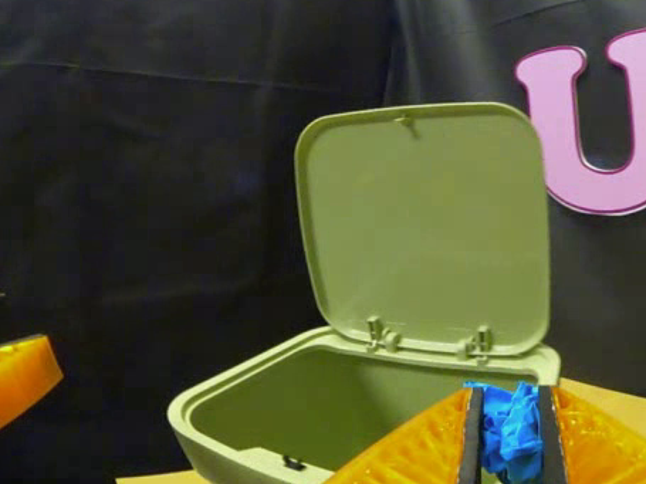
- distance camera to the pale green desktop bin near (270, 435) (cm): 32.9
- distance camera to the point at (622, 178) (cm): 55.3
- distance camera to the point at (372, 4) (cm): 95.2
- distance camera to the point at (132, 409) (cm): 83.5
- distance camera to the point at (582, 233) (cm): 62.7
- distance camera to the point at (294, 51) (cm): 89.6
